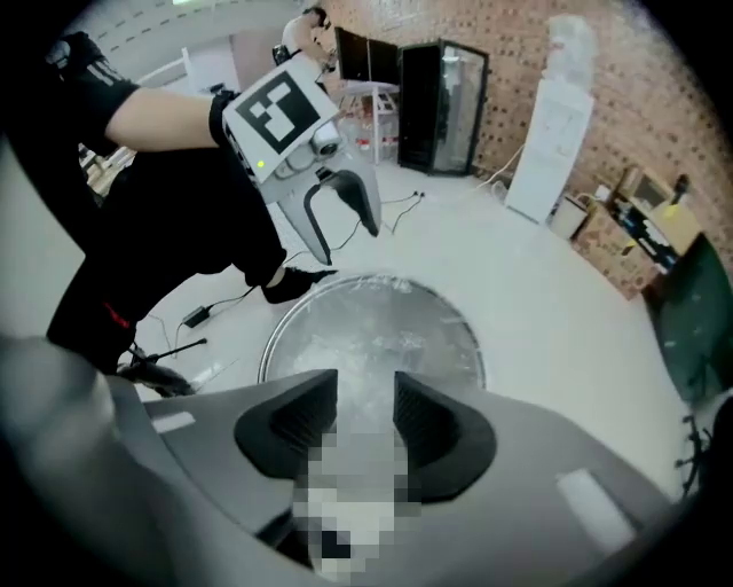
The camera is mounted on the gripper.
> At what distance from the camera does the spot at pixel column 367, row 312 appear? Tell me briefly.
Looks like 0.241 m.
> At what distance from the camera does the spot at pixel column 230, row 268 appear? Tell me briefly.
Looks like 0.716 m.
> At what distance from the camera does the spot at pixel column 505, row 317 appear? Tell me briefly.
Looks like 0.484 m.
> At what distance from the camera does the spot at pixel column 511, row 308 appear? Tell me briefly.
Looks like 0.498 m.
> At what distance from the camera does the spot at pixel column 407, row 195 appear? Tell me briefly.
Looks like 1.030 m.
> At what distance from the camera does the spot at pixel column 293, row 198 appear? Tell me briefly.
Looks like 0.162 m.
